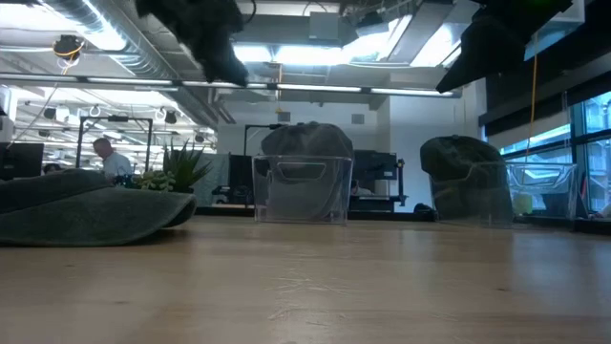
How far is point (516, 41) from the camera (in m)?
0.29
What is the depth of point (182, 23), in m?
0.50
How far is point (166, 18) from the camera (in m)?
0.51
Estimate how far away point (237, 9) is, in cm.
52.5
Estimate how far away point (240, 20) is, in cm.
54.4
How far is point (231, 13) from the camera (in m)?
0.52
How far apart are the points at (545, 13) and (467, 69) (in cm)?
8.5
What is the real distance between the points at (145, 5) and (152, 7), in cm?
1.3
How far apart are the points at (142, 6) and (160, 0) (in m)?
0.03
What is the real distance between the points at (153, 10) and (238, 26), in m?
0.14
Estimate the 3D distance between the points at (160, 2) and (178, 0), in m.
0.03
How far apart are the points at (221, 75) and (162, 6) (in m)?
0.14
